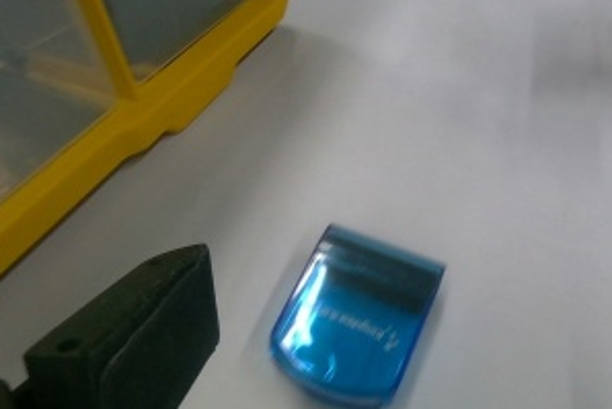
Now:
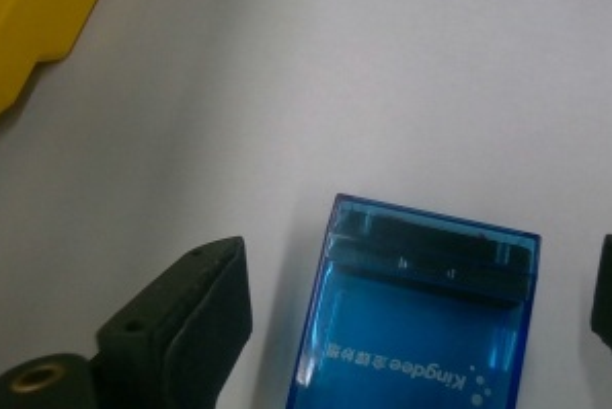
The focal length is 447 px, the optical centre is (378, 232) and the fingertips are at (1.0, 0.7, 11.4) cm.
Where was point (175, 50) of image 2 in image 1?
[248, 139]
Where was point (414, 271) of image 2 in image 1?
[366, 273]
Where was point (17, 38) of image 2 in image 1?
[161, 115]
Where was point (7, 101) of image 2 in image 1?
[142, 148]
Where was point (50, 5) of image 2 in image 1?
[183, 103]
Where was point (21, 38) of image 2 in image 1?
[163, 116]
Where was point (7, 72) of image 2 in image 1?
[149, 132]
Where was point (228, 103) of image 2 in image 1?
[274, 173]
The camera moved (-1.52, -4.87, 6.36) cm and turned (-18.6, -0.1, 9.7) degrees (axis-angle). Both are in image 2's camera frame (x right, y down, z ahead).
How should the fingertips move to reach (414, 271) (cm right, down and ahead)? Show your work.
Match in image 1: (366, 273)
Lens distortion: small
Without the rotation = (366, 273) rotated by (18.6, 0.1, -9.7) degrees = (361, 128)
Disparity in y = 128 − 271 = -143 px
Pixels from centre = 128 − 232 = -104 px
Depth = (focal length × move down − pixels from centre × move ahead) ÷ disparity = (447 × (-4.87) − (-104) × 6.36) ÷ (-143) = (-2176.89 − (-661.44)) ÷ (-143) = -1515.45 ÷ (-143) = 10.6 cm
Right of the camera = (x − centre x) × depth ÷ focal length = (414 − 378) × 10.6 ÷ 447 = 0.9 cm
Down from the camera = (y − centre y) × depth ÷ focal length = (271 − 232) × 10.6 ÷ 447 = 0.9 cm
From the fingertips = (right, down, depth) − fingertips = (0.9, 0.9, 10.6) − (1.0, 0.7, 11.4) = (-0.1, 0.2, -0.8) cm
If I closed now, would that point be between the fingertips? yes
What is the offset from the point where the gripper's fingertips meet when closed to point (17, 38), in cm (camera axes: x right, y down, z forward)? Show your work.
Match in image 1: (161, 115)
Lens distortion: small
Without the rotation = (161, 115) rotated by (18.6, 0.1, -9.7) degrees = (100, -13)
Disparity in x = 100 − 17 = 83 px
Pixels from centre = 100 − 378 = -278 px
Depth = (focal length × move right − pixels from centre × move ahead) ÷ disparity = (447 × (-1.52) − (-278) × 6.36) ÷ 83 = (-679.44 − (-1768.08)) ÷ 83 = 1088.64 ÷ 83 = 13.1 cm
Right of the camera ≈ -10.7 cm
Down from the camera ≈ -5.8 cm
From the fingertips = (right, down, depth) − fingertips = (-10.7, -5.8, 13.1) − (1.0, 0.7, 11.4) = (-11.7, -6.5, 1.7) cm
If I closed now, would that point be between the fingertips? no
